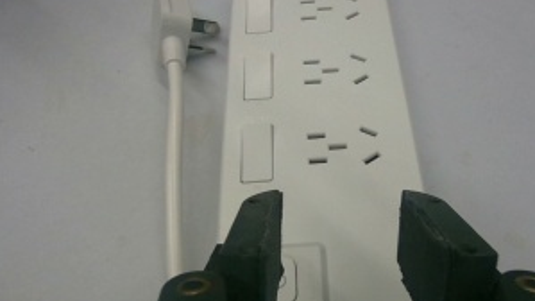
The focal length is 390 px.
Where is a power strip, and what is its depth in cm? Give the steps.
Location: (322, 119)
Opposite edges: (221, 173), (418, 170)
Span in the image = √((418 − 221)² + (173 − 170)²) = 197 px
Actual span ≈ 8.3 cm
Depth = focal length × actual span ÷ span in the image = 390 × 8.3 ÷ 197 = 16.4 cm
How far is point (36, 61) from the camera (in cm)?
23.6
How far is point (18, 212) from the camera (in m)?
0.190
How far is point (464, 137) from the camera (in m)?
0.196
